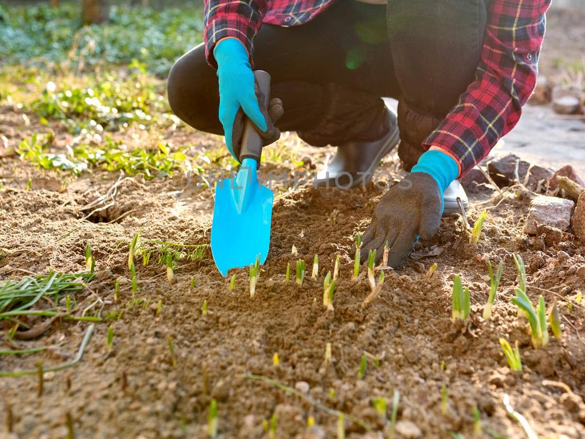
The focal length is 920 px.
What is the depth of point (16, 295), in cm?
105.0
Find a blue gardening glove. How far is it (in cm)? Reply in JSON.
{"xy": [241, 97], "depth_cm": 122.7}
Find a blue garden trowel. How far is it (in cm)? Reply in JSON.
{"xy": [244, 205], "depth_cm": 119.2}
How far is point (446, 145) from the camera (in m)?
1.220
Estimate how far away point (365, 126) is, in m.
1.550
